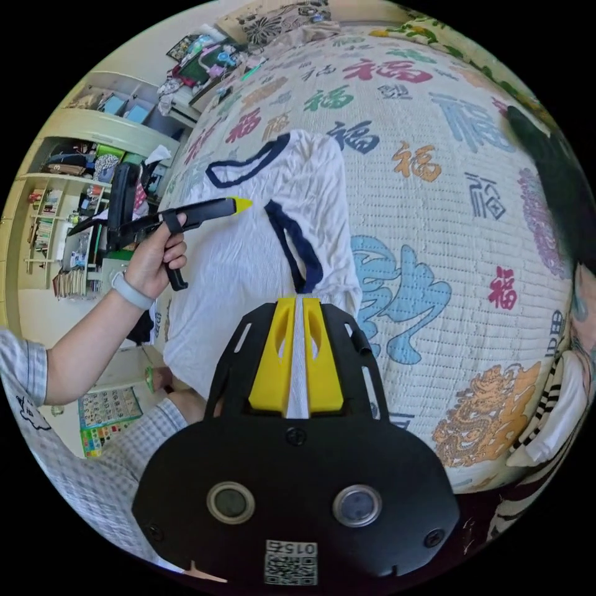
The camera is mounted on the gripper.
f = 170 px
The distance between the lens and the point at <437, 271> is 0.138 m.
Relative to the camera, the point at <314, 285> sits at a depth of 0.192 m.
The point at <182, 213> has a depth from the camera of 0.176 m.
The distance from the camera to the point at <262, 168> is 0.232 m.
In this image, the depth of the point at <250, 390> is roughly 0.062 m.
